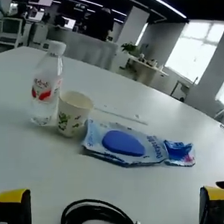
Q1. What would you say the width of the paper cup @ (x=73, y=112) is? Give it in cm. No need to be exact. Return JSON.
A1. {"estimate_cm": 6}

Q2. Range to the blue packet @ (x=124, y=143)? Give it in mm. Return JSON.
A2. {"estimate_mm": 356}

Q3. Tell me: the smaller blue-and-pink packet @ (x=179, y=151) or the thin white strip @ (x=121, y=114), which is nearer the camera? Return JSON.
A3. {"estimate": "smaller blue-and-pink packet"}

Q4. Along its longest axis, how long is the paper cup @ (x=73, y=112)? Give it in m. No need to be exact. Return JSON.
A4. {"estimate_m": 0.10}

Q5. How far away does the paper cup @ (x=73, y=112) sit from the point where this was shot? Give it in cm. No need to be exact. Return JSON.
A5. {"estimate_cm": 28}

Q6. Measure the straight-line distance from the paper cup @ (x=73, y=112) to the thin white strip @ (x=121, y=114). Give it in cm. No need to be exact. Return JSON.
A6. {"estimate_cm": 25}

